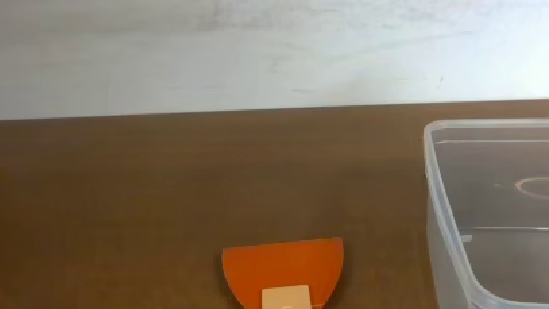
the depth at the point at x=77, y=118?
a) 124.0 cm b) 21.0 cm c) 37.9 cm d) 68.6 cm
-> d
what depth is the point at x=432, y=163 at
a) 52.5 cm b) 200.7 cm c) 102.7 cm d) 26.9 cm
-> d
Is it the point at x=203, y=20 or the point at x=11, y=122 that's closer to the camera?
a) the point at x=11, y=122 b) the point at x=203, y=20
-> b
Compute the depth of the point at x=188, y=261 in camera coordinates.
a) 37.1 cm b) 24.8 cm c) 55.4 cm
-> a
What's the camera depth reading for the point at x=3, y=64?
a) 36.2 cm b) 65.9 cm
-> b
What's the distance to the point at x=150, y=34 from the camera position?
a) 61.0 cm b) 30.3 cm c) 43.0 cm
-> a
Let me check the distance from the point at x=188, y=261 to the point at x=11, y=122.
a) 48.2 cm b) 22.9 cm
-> a
